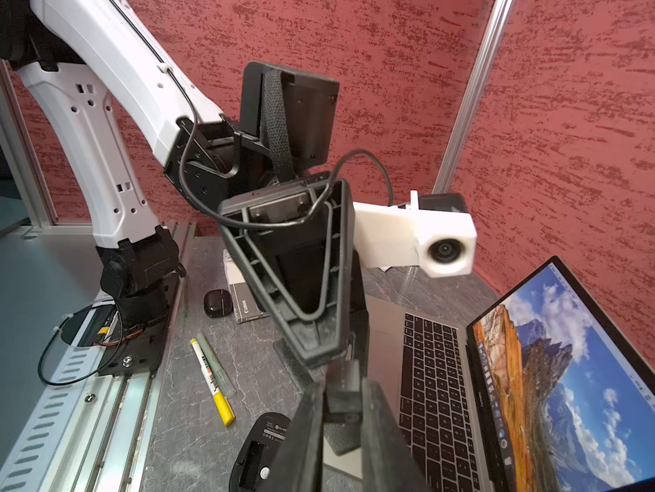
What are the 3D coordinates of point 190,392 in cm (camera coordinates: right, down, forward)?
(-18.5, 18.5, 38.7)

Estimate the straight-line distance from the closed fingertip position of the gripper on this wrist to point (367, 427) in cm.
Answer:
2.5

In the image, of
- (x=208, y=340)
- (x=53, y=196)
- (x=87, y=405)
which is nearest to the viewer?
(x=87, y=405)

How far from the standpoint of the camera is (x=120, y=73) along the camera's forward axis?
0.243 metres

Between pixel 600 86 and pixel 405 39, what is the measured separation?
404 millimetres

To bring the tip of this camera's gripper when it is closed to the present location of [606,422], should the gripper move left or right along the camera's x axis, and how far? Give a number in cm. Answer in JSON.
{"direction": "right", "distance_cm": 27.3}

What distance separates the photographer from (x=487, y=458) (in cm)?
35.7

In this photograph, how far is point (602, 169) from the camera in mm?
489

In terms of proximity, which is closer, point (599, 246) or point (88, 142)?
point (88, 142)

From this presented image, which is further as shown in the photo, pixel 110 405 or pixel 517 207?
pixel 517 207

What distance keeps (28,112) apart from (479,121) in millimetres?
1015

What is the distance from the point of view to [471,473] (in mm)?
339

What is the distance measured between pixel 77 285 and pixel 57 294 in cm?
2.7

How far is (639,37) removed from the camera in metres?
0.432

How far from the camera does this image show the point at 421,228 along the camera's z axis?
176 millimetres

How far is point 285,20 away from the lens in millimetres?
571

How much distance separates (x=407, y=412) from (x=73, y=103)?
1.764 ft

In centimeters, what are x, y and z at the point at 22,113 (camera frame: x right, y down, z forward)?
(-56.9, -23.1, 53.6)

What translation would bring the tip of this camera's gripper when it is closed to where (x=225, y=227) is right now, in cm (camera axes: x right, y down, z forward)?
(-5.3, -5.7, 3.7)

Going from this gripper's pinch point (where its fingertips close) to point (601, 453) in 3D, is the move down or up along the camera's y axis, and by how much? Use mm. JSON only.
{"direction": "down", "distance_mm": 137}

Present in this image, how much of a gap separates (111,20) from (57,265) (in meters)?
0.490

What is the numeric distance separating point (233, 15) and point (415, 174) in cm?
59.1

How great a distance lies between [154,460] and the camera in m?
0.322

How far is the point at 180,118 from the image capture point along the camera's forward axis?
228 mm

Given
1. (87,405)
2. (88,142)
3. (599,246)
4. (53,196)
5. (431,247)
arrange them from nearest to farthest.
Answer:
1. (431,247)
2. (88,142)
3. (87,405)
4. (599,246)
5. (53,196)

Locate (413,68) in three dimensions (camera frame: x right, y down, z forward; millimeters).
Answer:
(221, -421, 683)

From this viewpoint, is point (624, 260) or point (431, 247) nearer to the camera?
point (431, 247)
